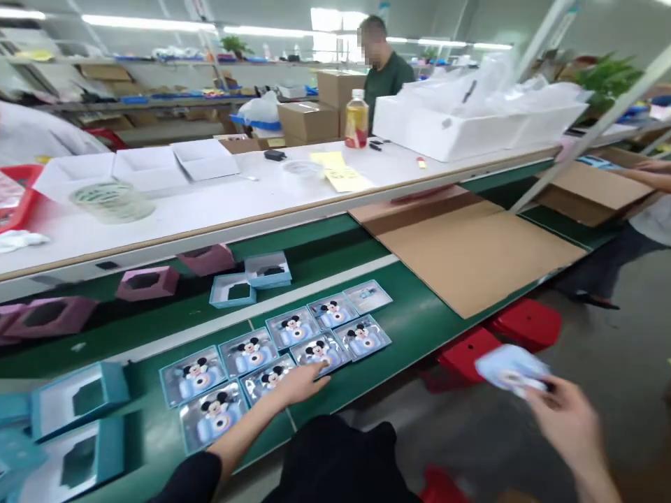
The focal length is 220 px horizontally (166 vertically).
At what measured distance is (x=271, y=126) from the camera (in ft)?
8.189

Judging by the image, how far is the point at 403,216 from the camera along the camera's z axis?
1.154 meters

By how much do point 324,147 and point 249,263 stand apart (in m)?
0.582

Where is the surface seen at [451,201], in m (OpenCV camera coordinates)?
(0.668, -0.385, 1.217)

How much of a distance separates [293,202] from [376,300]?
488 millimetres

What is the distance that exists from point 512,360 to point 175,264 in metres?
1.013

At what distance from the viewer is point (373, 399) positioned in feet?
3.873

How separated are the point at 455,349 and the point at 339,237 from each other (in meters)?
0.850

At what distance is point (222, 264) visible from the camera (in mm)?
899

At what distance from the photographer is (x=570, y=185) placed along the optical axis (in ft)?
3.388

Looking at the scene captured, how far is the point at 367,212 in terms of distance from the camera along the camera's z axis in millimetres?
1147

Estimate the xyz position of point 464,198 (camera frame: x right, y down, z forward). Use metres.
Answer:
(0.756, -0.408, 1.227)

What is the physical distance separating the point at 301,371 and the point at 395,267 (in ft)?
1.831

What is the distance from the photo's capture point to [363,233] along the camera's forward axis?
107.2 centimetres

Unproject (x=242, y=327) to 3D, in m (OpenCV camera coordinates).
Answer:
(-0.301, 0.328, 0.738)

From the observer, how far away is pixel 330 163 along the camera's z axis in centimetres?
59.6

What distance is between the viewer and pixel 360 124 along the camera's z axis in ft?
2.165

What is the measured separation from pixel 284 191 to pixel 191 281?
721 mm
